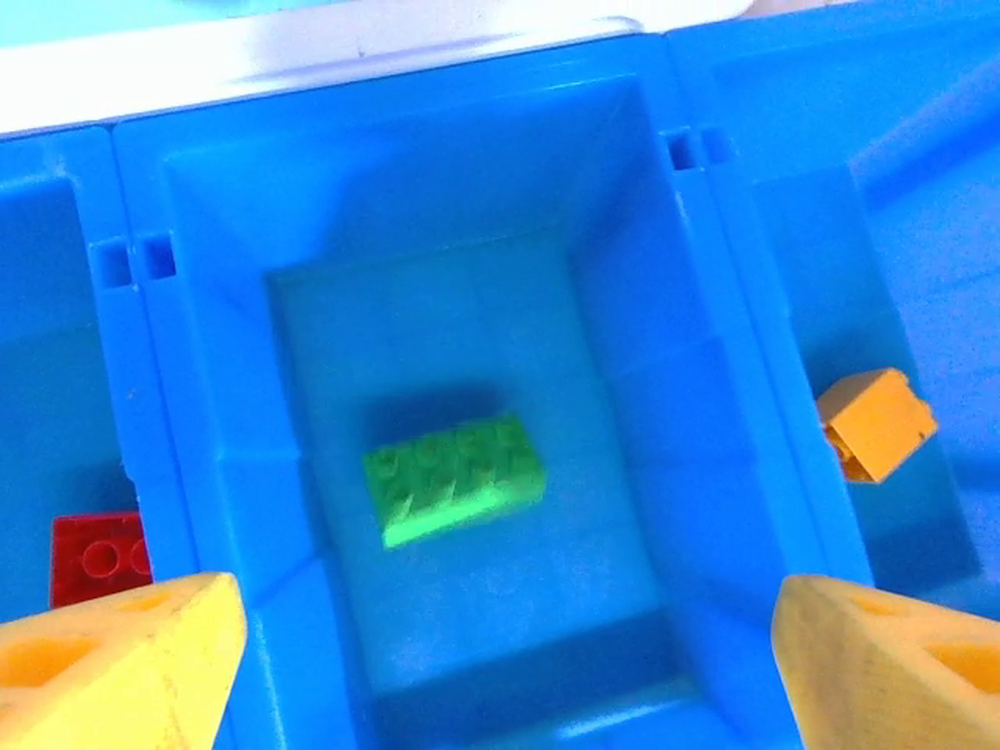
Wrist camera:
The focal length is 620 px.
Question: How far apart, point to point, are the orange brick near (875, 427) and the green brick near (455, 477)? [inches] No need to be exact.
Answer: approximately 7in

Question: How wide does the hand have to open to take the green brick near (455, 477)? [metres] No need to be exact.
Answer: approximately 0.04m

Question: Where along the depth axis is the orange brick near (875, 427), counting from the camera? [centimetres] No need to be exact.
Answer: approximately 25cm

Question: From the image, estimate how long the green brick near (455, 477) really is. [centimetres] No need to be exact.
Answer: approximately 6cm

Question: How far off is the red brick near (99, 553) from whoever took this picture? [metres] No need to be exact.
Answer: approximately 0.22m

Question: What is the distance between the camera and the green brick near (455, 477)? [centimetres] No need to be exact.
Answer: approximately 23cm

